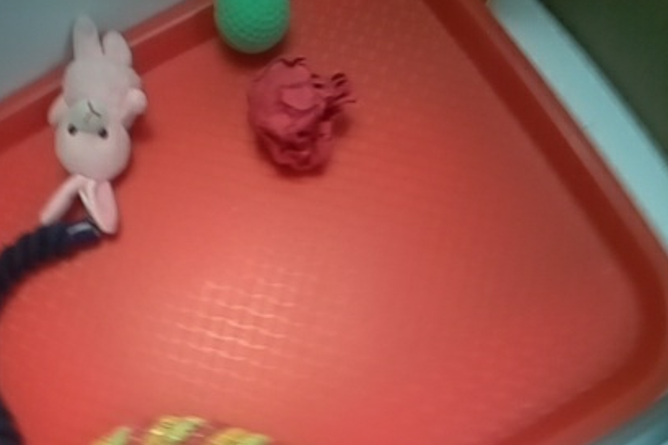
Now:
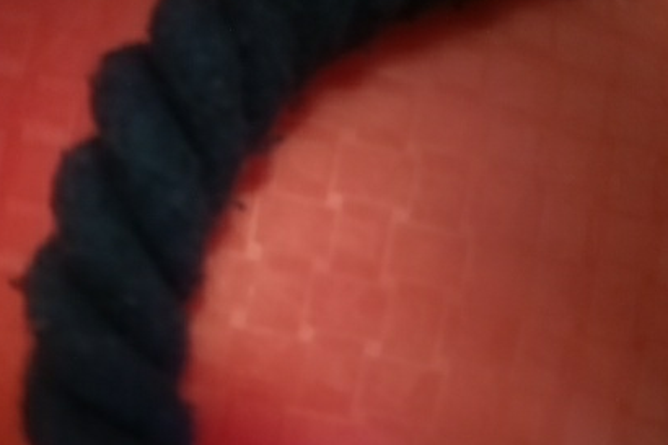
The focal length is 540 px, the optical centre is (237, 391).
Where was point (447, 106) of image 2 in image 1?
[57, 280]
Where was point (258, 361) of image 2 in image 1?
[9, 336]
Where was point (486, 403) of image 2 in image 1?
[57, 348]
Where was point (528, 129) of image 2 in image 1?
[75, 286]
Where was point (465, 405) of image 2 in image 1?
[53, 349]
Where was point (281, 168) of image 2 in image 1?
[19, 294]
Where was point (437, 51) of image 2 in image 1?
[57, 267]
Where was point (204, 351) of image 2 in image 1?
out of view
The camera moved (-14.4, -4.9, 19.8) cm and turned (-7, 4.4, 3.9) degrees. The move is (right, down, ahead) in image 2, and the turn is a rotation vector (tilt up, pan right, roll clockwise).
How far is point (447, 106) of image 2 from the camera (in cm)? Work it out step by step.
Same point in image 1: (57, 280)
Lens distortion: too large to triangulate
Depth by eye ≈ 6.3 cm
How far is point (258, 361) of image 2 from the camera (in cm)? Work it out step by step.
Same point in image 1: (9, 336)
Lens distortion: small
With the camera's turn undone = (9, 336) rotated by (7, -4.4, -3.9) degrees = (-52, 283)
Parallax in x = -52 - 258 = -310 px
Pixels from centre = -52 - 237 = -289 px
Depth = (focal length * move right - pixels from centre * move ahead) / parallax = (540 * (-14.4) - (-289) * 19.8) / (-310) = (-7776 - (-5722.2)) / (-310) = -2053.8 / (-310) = 6.6 cm
